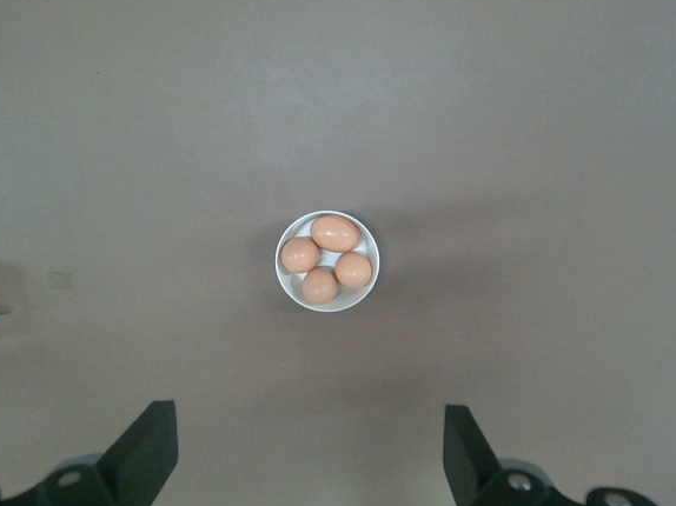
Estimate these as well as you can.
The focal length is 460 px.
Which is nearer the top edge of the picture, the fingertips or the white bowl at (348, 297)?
The white bowl at (348, 297)
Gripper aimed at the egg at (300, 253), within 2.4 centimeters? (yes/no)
No
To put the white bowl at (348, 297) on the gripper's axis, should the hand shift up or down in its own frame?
down
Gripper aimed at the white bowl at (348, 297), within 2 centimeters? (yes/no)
No
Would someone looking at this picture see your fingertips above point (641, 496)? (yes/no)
Yes
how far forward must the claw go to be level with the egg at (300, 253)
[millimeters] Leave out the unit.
357
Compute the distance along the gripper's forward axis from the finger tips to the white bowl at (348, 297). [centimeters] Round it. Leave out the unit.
38
